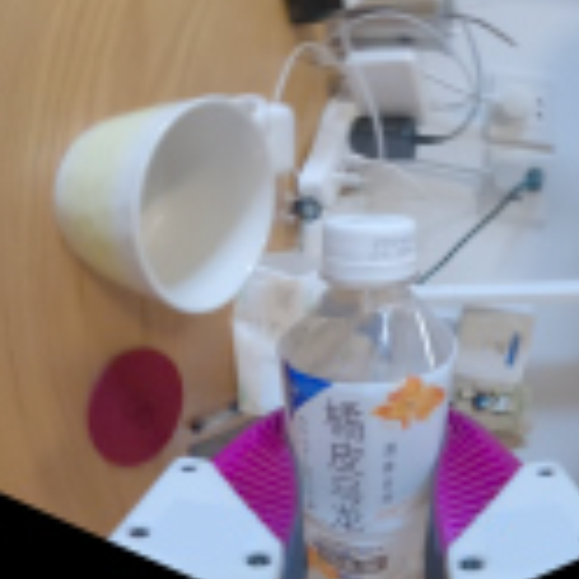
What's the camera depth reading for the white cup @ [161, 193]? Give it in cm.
22.6 cm
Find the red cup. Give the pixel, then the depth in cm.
no red cup in this image
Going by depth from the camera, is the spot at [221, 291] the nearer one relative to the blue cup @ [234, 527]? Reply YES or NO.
not in this picture
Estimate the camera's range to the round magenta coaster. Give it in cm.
24.6 cm
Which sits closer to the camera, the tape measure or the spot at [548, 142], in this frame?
not in the image
